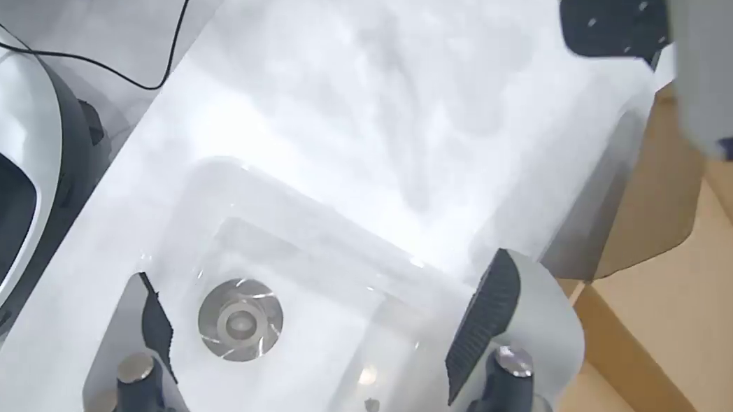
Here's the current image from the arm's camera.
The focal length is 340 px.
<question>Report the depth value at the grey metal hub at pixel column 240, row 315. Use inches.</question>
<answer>The grey metal hub at pixel column 240, row 315 sits about 8.5in away.</answer>
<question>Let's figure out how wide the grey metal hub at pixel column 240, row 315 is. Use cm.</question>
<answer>Maybe 5.3cm.</answer>
